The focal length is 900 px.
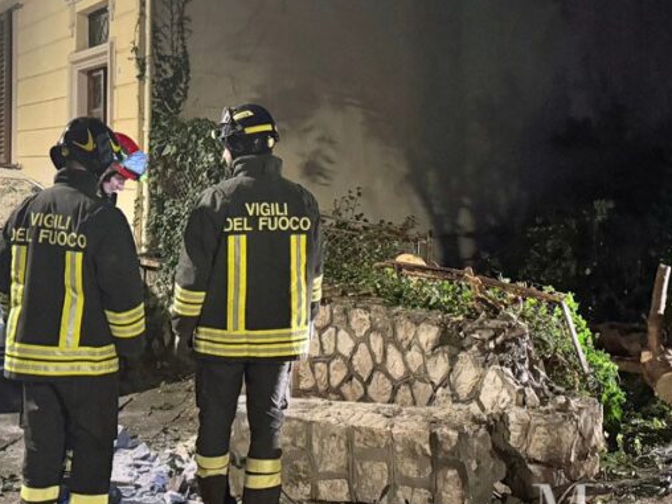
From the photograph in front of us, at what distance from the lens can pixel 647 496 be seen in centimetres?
482

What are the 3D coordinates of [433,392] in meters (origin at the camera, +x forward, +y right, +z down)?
(5.48, 0.59, 0.86)

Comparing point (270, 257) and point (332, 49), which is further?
point (332, 49)

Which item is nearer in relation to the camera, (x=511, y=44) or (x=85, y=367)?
(x=85, y=367)

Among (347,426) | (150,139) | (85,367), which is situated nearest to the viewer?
(85,367)

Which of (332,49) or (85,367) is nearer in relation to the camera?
(85,367)

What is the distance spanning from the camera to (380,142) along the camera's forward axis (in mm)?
9605

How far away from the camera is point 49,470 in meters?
3.91

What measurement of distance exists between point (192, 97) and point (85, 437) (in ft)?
17.3

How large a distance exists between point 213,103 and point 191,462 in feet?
14.3

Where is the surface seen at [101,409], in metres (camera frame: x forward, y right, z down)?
(3.92, -1.02, 0.68)

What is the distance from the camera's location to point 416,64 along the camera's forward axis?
983 centimetres

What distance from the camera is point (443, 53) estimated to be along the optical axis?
32.9 ft

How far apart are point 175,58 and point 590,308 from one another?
4.84m

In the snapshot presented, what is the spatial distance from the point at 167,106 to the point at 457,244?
3648 millimetres

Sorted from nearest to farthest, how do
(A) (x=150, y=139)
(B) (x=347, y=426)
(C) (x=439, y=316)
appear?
(B) (x=347, y=426) → (C) (x=439, y=316) → (A) (x=150, y=139)

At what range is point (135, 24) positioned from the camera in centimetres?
854

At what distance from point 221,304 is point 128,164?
2.62 ft

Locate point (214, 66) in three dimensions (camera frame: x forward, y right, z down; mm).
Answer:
(8730, -1169, -1789)

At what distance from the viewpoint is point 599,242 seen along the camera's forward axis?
9.68 metres

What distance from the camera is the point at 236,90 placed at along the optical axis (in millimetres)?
8821

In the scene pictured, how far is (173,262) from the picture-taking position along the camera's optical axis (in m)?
8.02

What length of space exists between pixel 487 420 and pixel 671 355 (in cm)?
300
